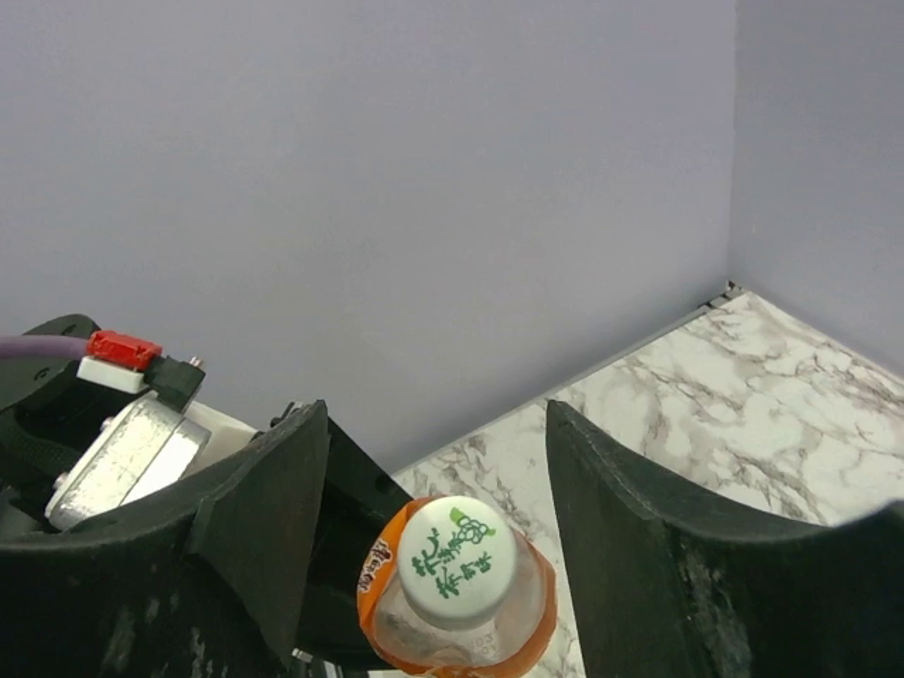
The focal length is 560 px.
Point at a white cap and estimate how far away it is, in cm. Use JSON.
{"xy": [456, 547], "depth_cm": 13.1}
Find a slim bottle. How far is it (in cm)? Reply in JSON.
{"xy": [456, 592], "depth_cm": 12.8}
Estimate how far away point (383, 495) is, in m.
0.234
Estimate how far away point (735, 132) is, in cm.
72.6
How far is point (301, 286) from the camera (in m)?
0.604
